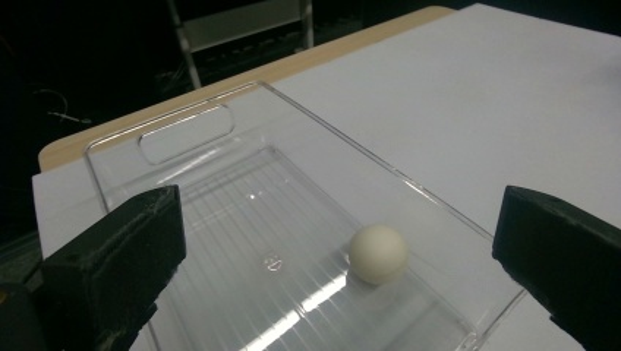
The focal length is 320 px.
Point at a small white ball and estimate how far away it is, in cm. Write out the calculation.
Pixel: (377, 253)
Edge pixels: (347, 255), (407, 255)
Span in the image = 407 - 347 = 60 px
True span ≈ 4.0 cm
Depth = focal length * true span / span in the image = 320 * 4.0 / 60 = 21.3 cm
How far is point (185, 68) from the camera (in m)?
1.61
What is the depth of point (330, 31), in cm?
235.8
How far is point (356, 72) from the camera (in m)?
0.47
